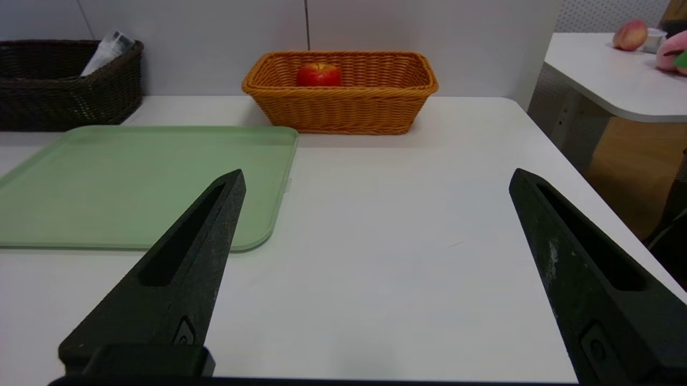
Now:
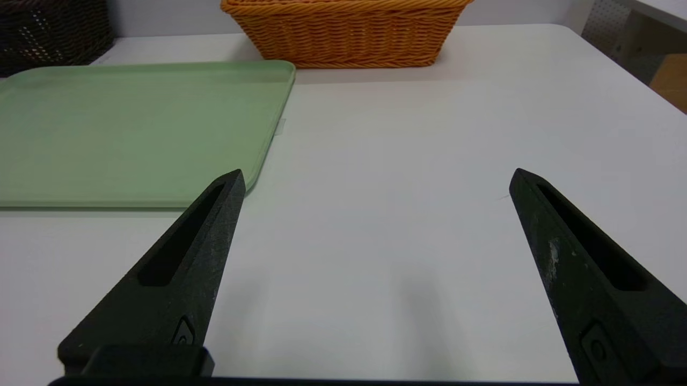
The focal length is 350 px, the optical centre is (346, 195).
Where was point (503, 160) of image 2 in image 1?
[454, 216]
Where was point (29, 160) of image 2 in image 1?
[92, 208]
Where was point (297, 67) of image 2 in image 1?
[299, 132]
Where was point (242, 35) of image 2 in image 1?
[252, 98]
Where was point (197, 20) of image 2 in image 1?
[213, 84]
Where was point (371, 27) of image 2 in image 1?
[358, 106]
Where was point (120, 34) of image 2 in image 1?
[147, 93]
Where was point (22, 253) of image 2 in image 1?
[102, 282]
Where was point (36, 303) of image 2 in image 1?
hidden
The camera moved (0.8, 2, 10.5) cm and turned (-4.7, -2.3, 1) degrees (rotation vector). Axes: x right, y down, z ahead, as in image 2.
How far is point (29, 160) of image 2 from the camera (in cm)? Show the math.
In image 1: (92, 208)
Lens distortion: small
With the camera's turn undone = (92, 208) rotated by (4.7, 2.3, -1) degrees = (113, 183)
Shift in x = 113 - 29 = 84 px
Pixels from centre = 113 - 346 = -233 px
Depth = (focal length × move right - pixels from centre × move ahead) / shift = (350 × 0.8 - (-233) × 10.5) / 84 = (280 - (-2446.5)) / 84 = 2726.5 / 84 = 32.5 cm
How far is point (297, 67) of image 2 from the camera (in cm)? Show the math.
In image 1: (299, 132)
Lens distortion: small
With the camera's turn undone = (299, 132) rotated by (4.7, 2.3, -1) degrees = (311, 103)
Shift in y = 103 - 67 = 36 px
Pixels from centre = 103 - 195 = -92 px
Depth = (focal length × move down - pixels from centre × move ahead) / shift = (350 × 2 - (-92) × 10.5) / 36 = (700 - (-966)) / 36 = 1666 / 36 = 46.3 cm
